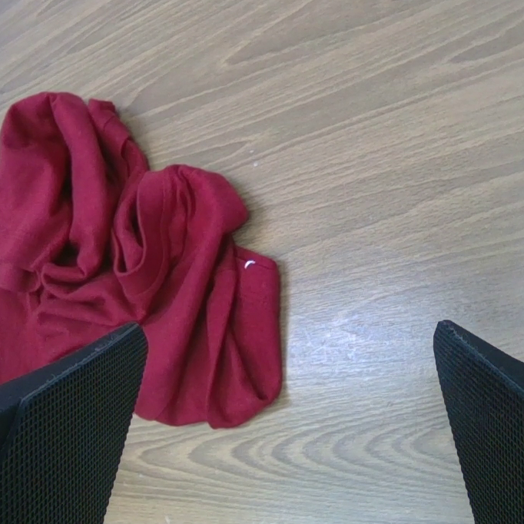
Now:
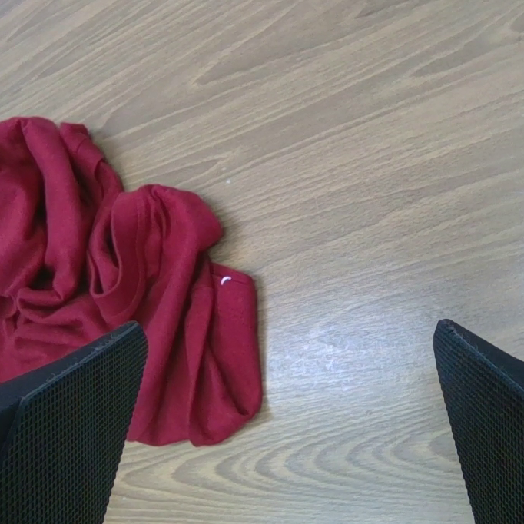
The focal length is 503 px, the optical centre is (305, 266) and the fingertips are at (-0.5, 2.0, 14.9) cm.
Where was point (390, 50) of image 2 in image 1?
[427, 34]
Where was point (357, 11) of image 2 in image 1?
out of view
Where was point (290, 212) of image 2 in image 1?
[317, 198]
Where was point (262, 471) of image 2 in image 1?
[279, 456]
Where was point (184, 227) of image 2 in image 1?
[209, 208]
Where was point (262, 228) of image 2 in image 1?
[288, 213]
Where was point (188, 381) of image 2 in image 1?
[208, 363]
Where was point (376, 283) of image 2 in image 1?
[403, 273]
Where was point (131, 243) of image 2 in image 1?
[156, 223]
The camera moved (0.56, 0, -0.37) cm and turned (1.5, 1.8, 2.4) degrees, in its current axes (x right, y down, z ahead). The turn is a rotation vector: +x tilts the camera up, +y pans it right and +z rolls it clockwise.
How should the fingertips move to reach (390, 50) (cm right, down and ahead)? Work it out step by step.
Same point in image 1: (427, 34)
Lens distortion: small
With the camera's turn undone = (427, 34) rotated by (-1.5, -1.8, -2.4) degrees = (400, 47)
Shift in x = 400 - 390 = 10 px
Pixels from centre = 400 - 305 = 95 px
Depth = (focal length · move right - pixels from centre · move ahead) / shift = (503 · 0.56 - 95 · (-0.37)) / 10 = (281.68 - (-35.15)) / 10 = 316.83 / 10 = 31.7 cm
Right of the camera = (x - centre x) · depth / focal length = (390 - 305) · 31.7 / 503 = 5.4 cm
Down from the camera = (y - centre y) · depth / focal length = (50 - 266) · 31.7 / 503 = -13.6 cm
Offset = (right, down, depth) - fingertips = (5.4, -13.6, 31.7) - (-0.5, 2.0, 14.9) = (5.9, -15.6, 16.8) cm
Is that point where the fingertips would close? no
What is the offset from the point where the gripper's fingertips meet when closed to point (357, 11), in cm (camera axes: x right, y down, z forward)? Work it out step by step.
Same point in image 1: out of view, so can't triangulate
Depth by eye ≈ 32.8 cm
Right of the camera ≈ 3.4 cm
Down from the camera ≈ -16.8 cm
Offset = (right, down, depth) - fingertips = (3.4, -16.8, 32.8) - (-0.5, 2.0, 14.9) = (3.9, -18.8, 17.9) cm
Is that point where the fingertips would close? no
